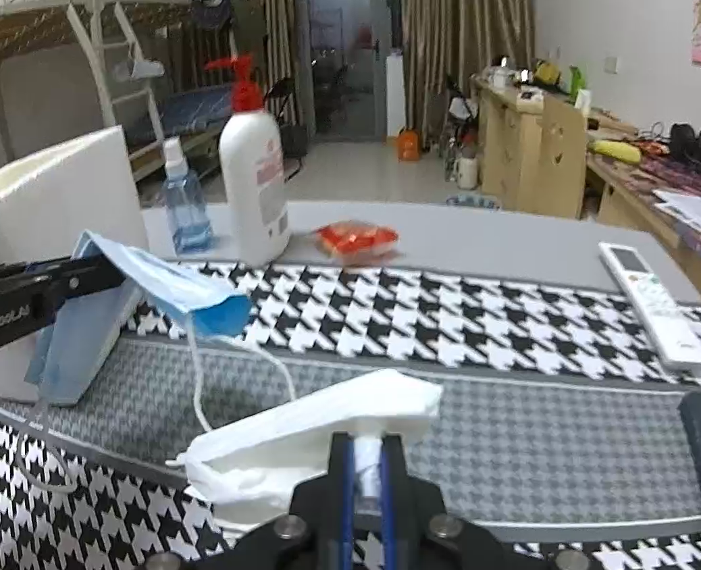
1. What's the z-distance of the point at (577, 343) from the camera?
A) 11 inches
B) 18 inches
A) 11 inches
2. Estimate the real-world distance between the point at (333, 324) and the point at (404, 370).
3 inches
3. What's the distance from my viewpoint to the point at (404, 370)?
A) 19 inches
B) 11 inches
B) 11 inches
